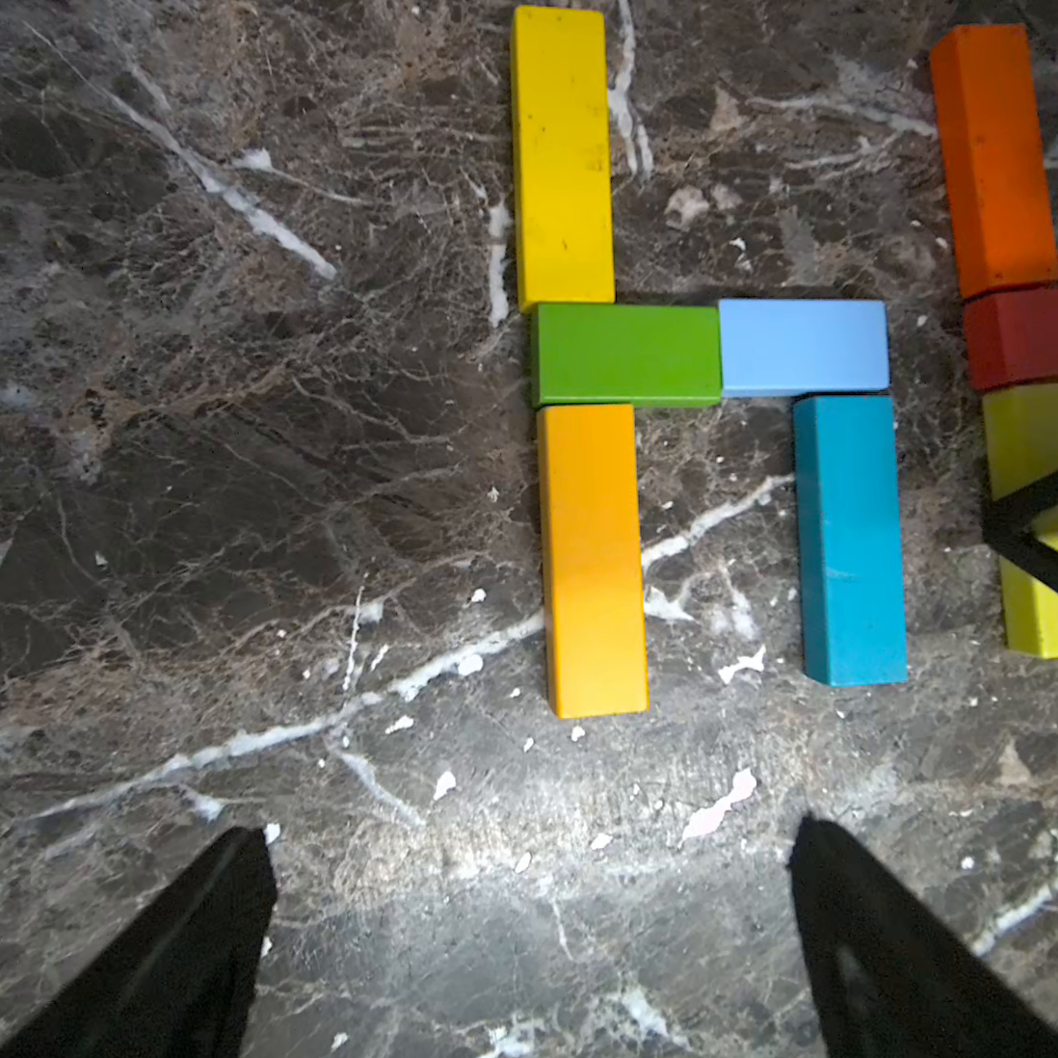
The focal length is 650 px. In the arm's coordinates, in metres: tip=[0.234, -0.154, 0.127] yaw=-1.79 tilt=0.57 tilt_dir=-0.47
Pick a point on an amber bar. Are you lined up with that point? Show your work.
Amber bar: pixel (594, 563)
Where the gripper would land: (466, 683)
Error right in the image ≈ 0.038 m
Error up in the image ≈ 0.036 m
Image right, in the arm's axes = (cos(yaw), sin(yaw)) = (cos(-1.79), sin(-1.79)) = (-0.217, -0.976)
Image up, in the arm's axes = (-sin(yaw), cos(yaw)) = (0.976, -0.217)
Move = error right × image right + error up × image up = 0.038 × (-0.217, -0.976) + 0.036 × (0.976, -0.217) = (0.027, -0.045) m
New position = tip + move = (0.234, -0.154) + (0.027, -0.045) = (0.261, -0.199) m
Length of the move = √(0.027² + (-0.045)²) = 0.052 m
Lined up (within 0.02 m)? 0.052 ≥ 0.02, so no
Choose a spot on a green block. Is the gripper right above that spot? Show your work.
Green block: pixel (627, 357)
Where the gripper would land: (466, 683)
Error right in the image ≈ 0.050 m
Error up in the image ≈ 0.097 m
Image right, in the arm's axes = (cos(yaw), sin(yaw)) = (cos(-1.79), sin(-1.79)) = (-0.217, -0.976)
Image up, in the arm's axes = (-sin(yaw), cos(yaw)) = (0.976, -0.217)
Move = error right × image right + error up × image up = 0.050 × (-0.217, -0.976) + 0.097 × (0.976, -0.217) = (0.084, -0.070) m
New position = tip + move = (0.234, -0.154) + (0.084, -0.070) = (0.318, -0.224) m
Length of the move = √(0.084² + (-0.070)²) = 0.109 m
Lined up (within 0.02 m)? 0.109 ≥ 0.02, so no
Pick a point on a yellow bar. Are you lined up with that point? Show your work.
Yellow bar: pixel (564, 157)
Where the gripper would land: (466, 683)
Error right in the image ≈ 0.030 m
Error up in the image ≈ 0.157 m
Image right, in the arm's axes = (cos(yaw), sin(yaw)) = (cos(-1.79), sin(-1.79)) = (-0.217, -0.976)
Image up, in the arm's axes = (-sin(yaw), cos(yaw)) = (0.976, -0.217)
Move = error right × image right + error up × image up = 0.030 × (-0.217, -0.976) + 0.157 × (0.976, -0.217) = (0.147, -0.063) m
New position = tip + move = (0.234, -0.154) + (0.147, -0.063) = (0.381, -0.217) m
Length of the move = √(0.147² + (-0.063)²) = 0.160 m
Lined up (within 0.02 m)? 0.160 ≥ 0.02, so no
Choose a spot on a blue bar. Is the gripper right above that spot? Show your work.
Blue bar: pixel (849, 540)
Where the gripper would land: (466, 683)
Error right in the image ≈ 0.126 m
Error up in the image ≈ 0.042 m
Image right, in the arm's axes = (cos(yaw), sin(yaw)) = (cos(-1.79), sin(-1.79)) = (-0.217, -0.976)
Image up, in the arm's axes = (-sin(yaw), cos(yaw)) = (0.976, -0.217)
Move = error right × image right + error up × image up = 0.126 × (-0.217, -0.976) + 0.042 × (0.976, -0.217) = (0.014, -0.132) m
New position = tip + move = (0.234, -0.154) + (0.014, -0.132) = (0.248, -0.286) m
Length of the move = √(0.014² + (-0.132)²) = 0.133 m
Lined up (within 0.02 m)? 0.133 ≥ 0.02, so no
